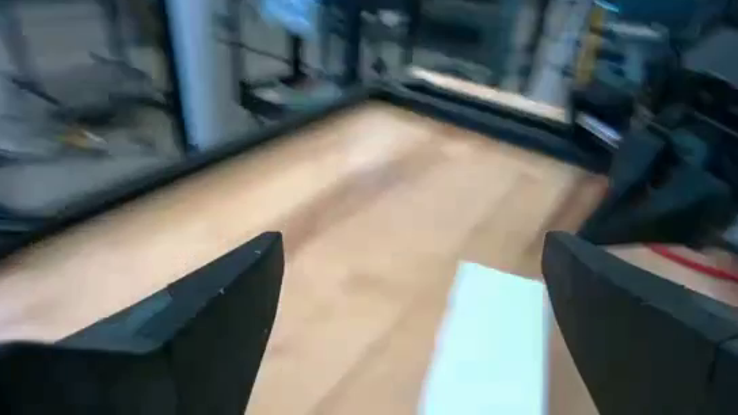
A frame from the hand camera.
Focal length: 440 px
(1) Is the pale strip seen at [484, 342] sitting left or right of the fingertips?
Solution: The pale strip seen at [484, 342]? right.
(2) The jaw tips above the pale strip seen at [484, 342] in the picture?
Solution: Yes.
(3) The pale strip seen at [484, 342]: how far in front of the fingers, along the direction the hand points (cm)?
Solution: 9.0 centimeters ahead.
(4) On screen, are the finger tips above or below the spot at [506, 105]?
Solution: In the photo, the finger tips are below the spot at [506, 105].
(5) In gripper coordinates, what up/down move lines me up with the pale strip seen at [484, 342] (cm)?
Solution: You'd move 10.6 centimeters down.
